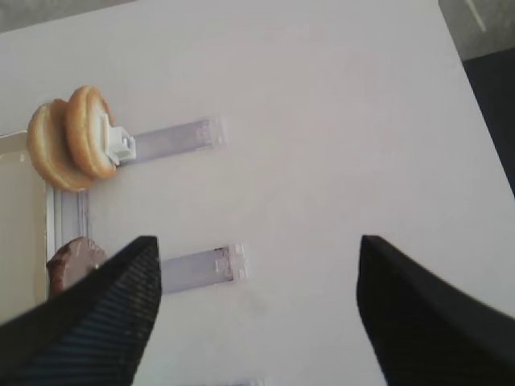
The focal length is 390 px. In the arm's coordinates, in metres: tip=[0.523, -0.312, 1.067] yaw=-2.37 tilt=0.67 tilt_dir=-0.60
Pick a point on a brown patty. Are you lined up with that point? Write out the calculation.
Brown patty: at (75, 260)
Where the gripper would land, going straight down: (299, 283)
Gap right in the image: about -0.191 m
Gap up in the image: about 0.017 m
Image right, in the arm's axes = (cos(yaw), sin(yaw)) = (cos(-2.37), sin(-2.37)) = (-0.717, -0.697)
Image up, in the arm's axes = (-sin(yaw), cos(yaw)) = (0.697, -0.717)
Move = gap right * image right + gap up * image up = -0.191 * (-0.717, -0.697) + 0.017 * (0.697, -0.717) = (0.149, 0.121) m
Goal = tip + move = (0.523, -0.312) + (0.149, 0.121) = (0.672, -0.191) m
Length of the move = sqrt(0.149^2 + 0.121^2) = 0.192 m
Lined up (within 0.02 m)? 0.192 >= 0.02, so no
